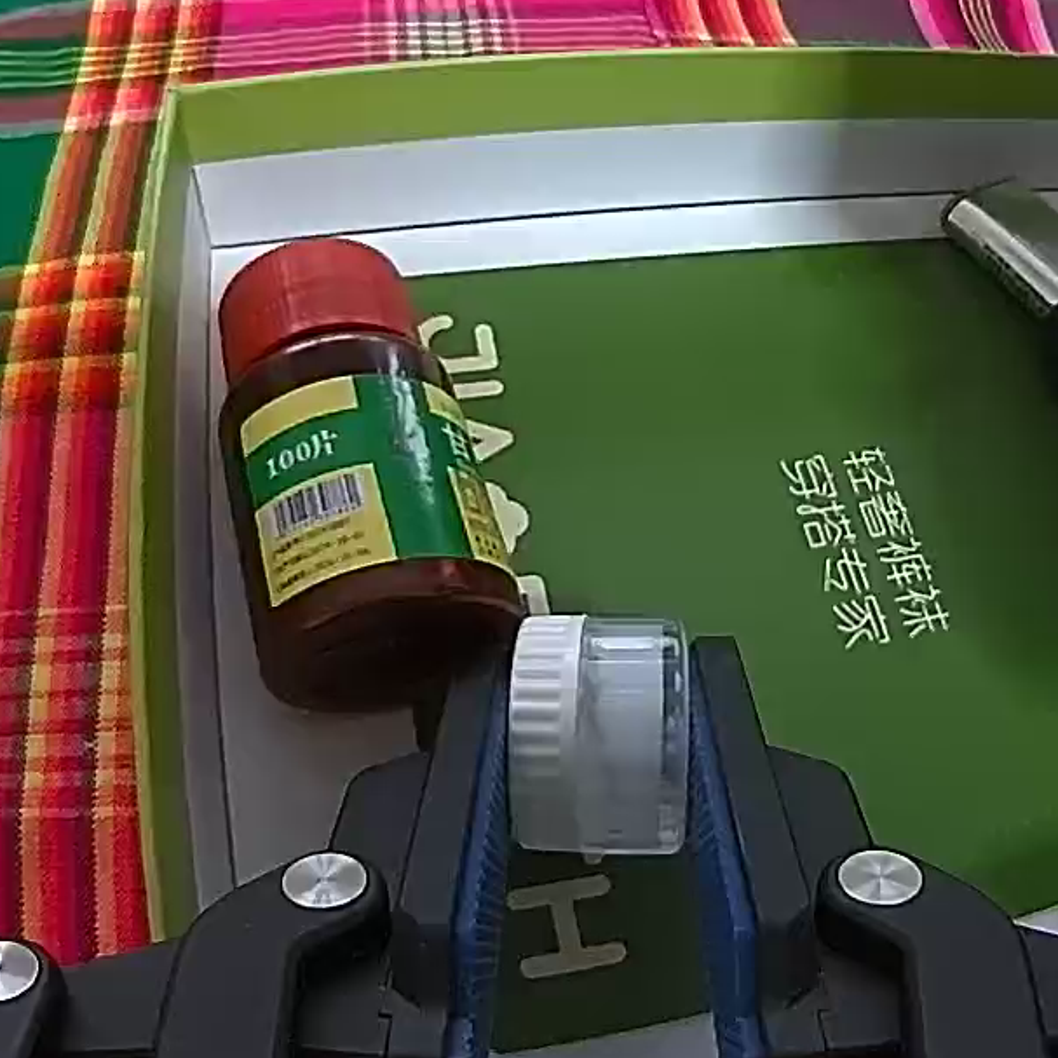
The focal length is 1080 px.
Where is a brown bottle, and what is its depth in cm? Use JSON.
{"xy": [370, 544], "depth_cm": 11.0}
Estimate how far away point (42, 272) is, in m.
0.168
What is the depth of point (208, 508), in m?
0.143
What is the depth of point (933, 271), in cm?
18.8
